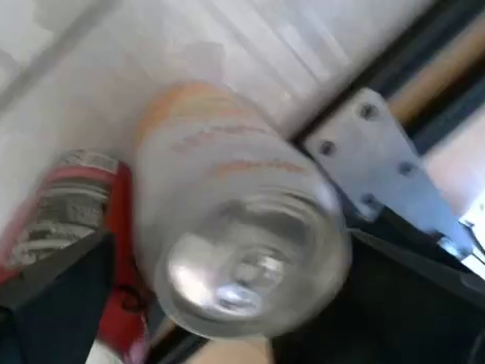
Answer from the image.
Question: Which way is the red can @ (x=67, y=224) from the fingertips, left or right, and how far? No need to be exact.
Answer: Just about 6 cm to the left.

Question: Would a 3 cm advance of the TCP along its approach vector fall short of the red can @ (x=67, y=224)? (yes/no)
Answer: no

